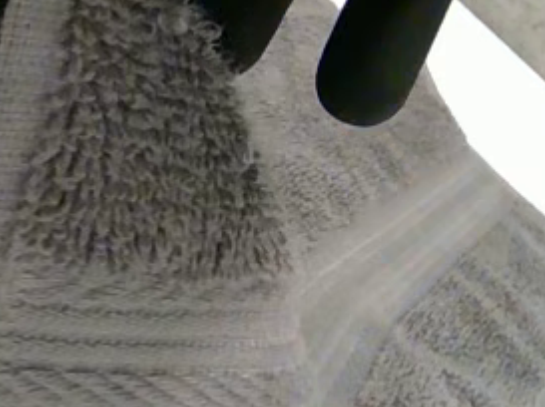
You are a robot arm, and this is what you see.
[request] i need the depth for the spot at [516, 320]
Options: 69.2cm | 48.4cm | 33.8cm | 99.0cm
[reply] 33.8cm
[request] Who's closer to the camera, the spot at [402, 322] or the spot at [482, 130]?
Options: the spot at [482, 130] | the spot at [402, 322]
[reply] the spot at [402, 322]
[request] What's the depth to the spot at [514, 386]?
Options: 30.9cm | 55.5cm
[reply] 30.9cm
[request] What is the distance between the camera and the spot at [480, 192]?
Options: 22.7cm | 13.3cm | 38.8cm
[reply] 38.8cm
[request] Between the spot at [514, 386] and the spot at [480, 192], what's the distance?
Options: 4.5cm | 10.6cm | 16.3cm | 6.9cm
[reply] 10.6cm
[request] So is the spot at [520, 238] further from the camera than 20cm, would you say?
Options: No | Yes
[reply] Yes
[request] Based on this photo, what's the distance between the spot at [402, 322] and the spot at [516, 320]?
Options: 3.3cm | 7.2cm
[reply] 7.2cm
